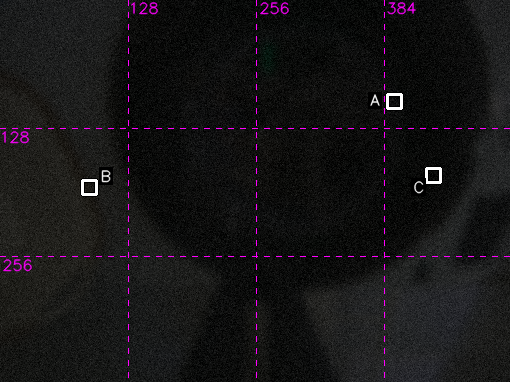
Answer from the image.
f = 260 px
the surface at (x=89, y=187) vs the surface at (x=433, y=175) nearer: The surface at (x=433, y=175)
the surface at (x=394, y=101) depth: 12.3 inches
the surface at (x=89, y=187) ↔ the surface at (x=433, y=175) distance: 19.3 inches
